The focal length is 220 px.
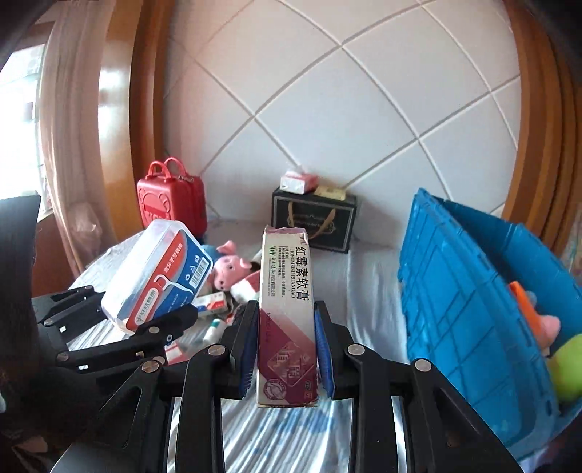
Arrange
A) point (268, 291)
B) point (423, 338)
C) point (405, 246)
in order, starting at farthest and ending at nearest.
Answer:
point (405, 246) → point (423, 338) → point (268, 291)

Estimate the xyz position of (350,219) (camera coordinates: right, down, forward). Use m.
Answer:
(0.199, -0.090, 0.682)

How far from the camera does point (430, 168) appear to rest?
24.83 inches

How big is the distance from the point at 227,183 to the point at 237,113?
28.8cm

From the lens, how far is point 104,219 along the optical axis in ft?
3.69

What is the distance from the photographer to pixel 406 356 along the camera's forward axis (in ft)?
1.28

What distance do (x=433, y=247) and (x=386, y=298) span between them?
27.0 cm

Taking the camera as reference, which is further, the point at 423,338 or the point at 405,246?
the point at 405,246

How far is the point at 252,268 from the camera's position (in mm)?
559

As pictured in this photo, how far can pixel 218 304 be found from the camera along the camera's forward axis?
0.46m

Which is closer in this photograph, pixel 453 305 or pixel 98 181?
pixel 453 305

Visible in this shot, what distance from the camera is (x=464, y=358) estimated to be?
0.540ft

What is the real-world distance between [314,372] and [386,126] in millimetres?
766

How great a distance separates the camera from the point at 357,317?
484 millimetres

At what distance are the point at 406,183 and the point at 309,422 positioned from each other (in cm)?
75.2

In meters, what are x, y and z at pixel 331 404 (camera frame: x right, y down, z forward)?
(0.077, 0.273, 0.317)

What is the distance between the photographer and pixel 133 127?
688mm
